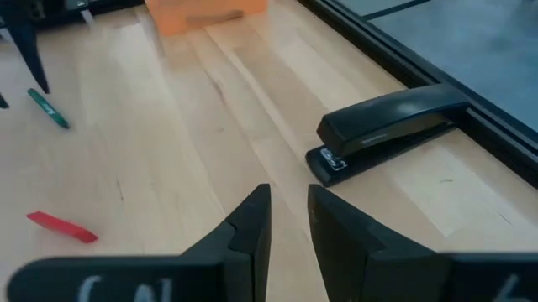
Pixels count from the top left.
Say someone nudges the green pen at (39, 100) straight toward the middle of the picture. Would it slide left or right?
right
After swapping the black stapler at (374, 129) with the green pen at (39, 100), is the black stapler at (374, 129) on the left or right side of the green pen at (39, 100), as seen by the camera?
left
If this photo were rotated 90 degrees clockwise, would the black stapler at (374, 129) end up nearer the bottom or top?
bottom
